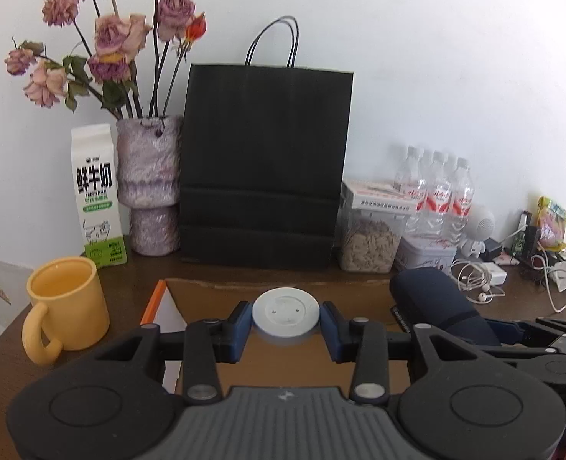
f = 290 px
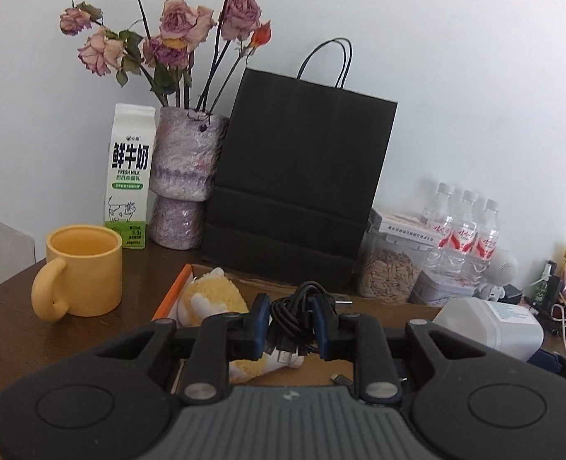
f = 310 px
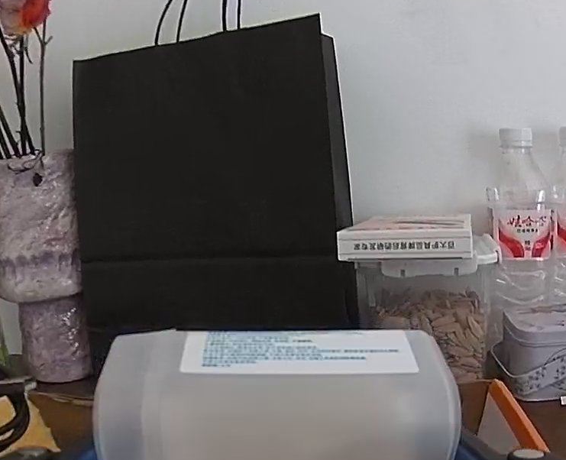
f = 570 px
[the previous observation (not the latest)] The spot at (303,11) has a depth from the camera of 497 millimetres.
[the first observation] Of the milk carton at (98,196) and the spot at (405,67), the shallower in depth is the milk carton at (98,196).
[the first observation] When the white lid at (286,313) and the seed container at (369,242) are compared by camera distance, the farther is the seed container.
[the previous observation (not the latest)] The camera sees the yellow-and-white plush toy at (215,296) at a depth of 254 millimetres.
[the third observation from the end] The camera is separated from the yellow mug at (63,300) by 223 millimetres.
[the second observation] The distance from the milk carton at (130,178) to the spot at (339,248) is 356 millimetres.
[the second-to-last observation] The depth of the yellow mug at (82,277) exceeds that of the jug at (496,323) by 138 millimetres.
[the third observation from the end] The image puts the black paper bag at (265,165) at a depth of 430 millimetres.
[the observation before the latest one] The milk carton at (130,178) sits 442 millimetres from the camera.
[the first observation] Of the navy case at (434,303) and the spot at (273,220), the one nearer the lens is the navy case at (434,303).
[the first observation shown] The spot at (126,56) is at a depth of 289 millimetres.
